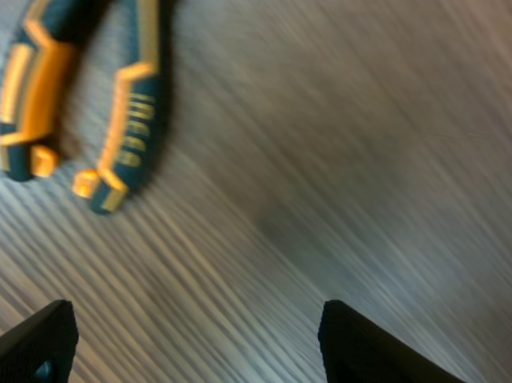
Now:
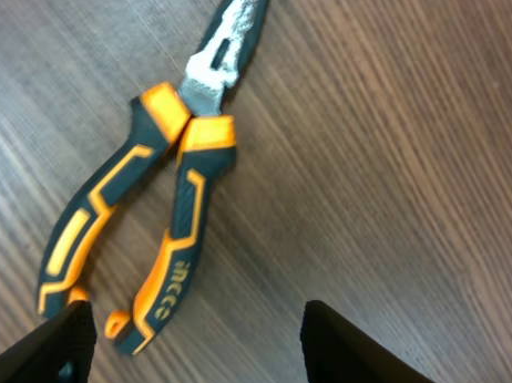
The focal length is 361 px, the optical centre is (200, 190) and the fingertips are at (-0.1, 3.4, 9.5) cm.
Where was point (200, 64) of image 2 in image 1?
out of view
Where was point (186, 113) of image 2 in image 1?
out of view
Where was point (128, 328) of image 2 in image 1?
[100, 186]
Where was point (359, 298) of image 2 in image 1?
[372, 140]
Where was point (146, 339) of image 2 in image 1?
[117, 192]
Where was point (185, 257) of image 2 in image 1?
[147, 90]
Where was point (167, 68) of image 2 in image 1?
out of view
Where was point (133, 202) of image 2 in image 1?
[87, 44]
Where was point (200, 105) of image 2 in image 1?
out of view
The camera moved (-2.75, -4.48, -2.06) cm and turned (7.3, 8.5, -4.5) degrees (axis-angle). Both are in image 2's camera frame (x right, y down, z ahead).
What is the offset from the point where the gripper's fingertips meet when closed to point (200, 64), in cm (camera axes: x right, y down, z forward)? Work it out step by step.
Same point in image 1: out of view, so can't triangulate
Depth by eye ≈ 12.9 cm
Right of the camera = (x - centre x) * depth / focal length = (200 - 200) * 12.9 / 361 = 0.0 cm
Down from the camera = (y - centre y) * depth / focal length = (64 - 190) * 12.9 / 361 = -4.5 cm
From the fingertips = (right, down, depth) - fingertips = (0.0, -4.5, 12.9) - (-0.1, 3.4, 9.5) = (0.1, -7.9, 3.4) cm
Is that point where the fingertips would close? no
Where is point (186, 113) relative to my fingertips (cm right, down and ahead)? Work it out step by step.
Same point in image 1: out of view, so can't triangulate
Depth by eye ≈ 12.7 cm
Right of the camera = (x - centre x) * depth / focal length = (186 - 200) * 12.7 / 361 = -0.5 cm
Down from the camera = (y - centre y) * depth / focal length = (113 - 190) * 12.7 / 361 = -2.7 cm
From the fingertips = (right, down, depth) - fingertips = (-0.5, -2.7, 12.7) - (-0.1, 3.4, 9.5) = (-0.4, -6.1, 3.2) cm
Is that point where the fingertips would close? no
